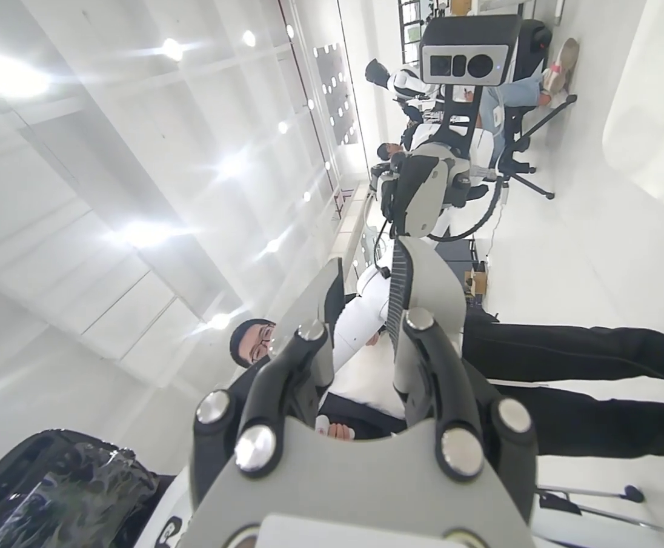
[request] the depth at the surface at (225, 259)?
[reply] 4.27 m
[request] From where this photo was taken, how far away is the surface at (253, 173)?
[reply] 4.55 m
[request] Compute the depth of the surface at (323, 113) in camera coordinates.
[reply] 5.73 m
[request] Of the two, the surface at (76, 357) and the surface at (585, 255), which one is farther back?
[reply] the surface at (76, 357)
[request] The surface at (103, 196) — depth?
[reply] 3.26 m
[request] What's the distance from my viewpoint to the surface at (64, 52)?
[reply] 2.76 m
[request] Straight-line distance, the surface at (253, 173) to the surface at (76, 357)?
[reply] 3.18 m
